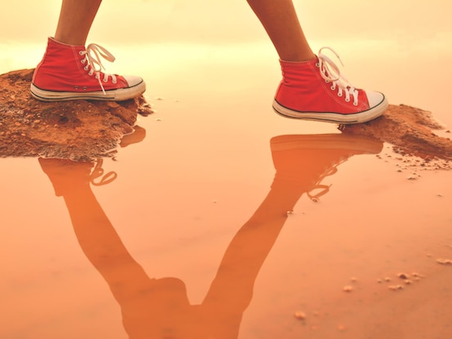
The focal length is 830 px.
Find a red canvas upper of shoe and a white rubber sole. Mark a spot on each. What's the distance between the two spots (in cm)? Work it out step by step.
Red canvas upper of shoe: at (70, 71), depth: about 190.3 cm
White rubber sole: at (89, 94), depth: about 194.1 cm
Difference in the image plane: about 6.5 cm
Depth difference = 194.1 - 190.3 = 3.8 cm
Straight-line distance = sqrt(difference in the image plane^2 + depth difference^2) = sqrt(6.5^2 + 3.8^2) = 7.5 cm
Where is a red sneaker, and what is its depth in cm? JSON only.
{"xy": [324, 93], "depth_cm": 189.8}
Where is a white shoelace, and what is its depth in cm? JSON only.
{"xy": [336, 76], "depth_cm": 193.5}
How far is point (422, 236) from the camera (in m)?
1.442
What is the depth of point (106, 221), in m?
1.508
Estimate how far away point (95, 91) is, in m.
1.944
